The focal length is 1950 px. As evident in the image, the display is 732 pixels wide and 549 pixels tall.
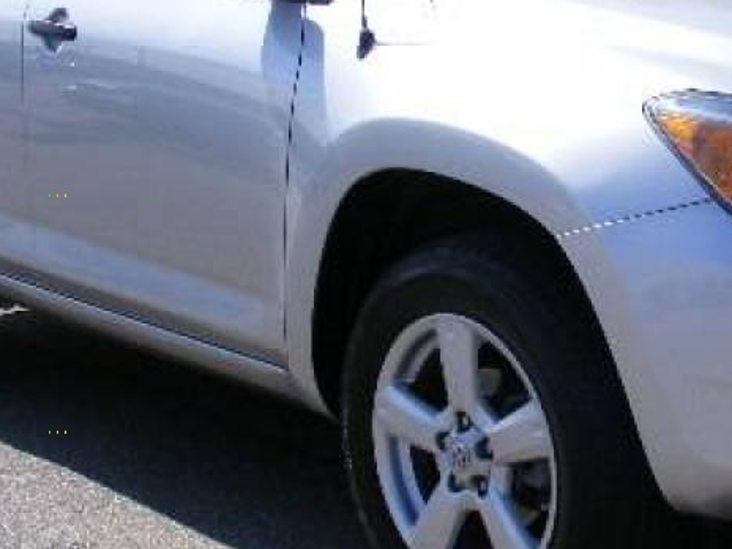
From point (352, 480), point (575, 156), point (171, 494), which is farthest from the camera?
point (171, 494)

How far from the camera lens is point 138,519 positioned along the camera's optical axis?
477 cm

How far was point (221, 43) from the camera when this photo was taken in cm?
428

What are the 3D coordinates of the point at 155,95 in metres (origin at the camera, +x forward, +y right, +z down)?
(4.43, -0.47, -0.40)

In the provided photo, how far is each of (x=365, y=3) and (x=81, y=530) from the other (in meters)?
1.52

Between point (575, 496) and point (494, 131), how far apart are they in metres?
0.68

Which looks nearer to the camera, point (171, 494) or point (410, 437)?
point (410, 437)

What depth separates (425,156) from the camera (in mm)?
3699

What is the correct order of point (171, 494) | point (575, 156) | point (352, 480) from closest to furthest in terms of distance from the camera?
point (575, 156)
point (352, 480)
point (171, 494)

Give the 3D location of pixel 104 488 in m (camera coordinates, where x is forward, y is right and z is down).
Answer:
(5.04, -0.66, 0.54)

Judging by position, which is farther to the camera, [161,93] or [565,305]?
[161,93]

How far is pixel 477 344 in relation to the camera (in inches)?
145

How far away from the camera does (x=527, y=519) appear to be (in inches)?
146

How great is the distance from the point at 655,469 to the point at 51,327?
12.8ft

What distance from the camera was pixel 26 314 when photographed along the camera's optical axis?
712 centimetres

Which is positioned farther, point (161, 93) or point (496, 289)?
point (161, 93)

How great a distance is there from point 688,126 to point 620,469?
618mm

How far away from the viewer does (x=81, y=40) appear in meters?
4.73

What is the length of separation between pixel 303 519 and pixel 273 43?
1232mm

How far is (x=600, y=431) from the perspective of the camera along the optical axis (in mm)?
3418

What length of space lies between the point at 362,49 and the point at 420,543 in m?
0.99

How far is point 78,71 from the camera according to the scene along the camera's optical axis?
4.72 m

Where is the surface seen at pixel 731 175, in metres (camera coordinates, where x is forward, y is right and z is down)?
(3.26, 0.62, -0.17)
